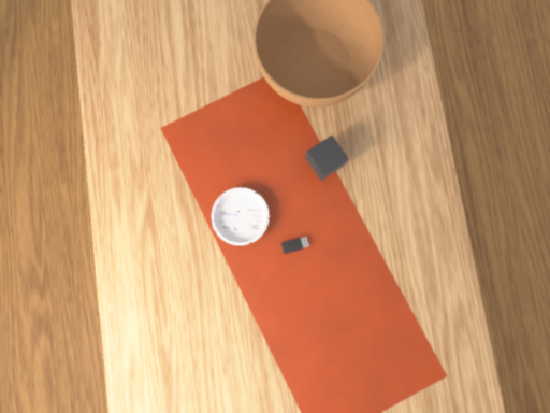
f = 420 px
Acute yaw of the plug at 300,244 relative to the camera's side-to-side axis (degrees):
15
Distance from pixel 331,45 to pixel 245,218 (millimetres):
295
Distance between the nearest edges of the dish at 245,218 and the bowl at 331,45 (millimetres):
137
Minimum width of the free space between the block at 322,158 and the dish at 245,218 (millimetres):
87
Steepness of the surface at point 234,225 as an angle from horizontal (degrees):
0
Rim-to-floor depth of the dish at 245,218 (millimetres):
12
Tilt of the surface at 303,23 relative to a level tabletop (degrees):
50
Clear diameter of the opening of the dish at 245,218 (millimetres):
76
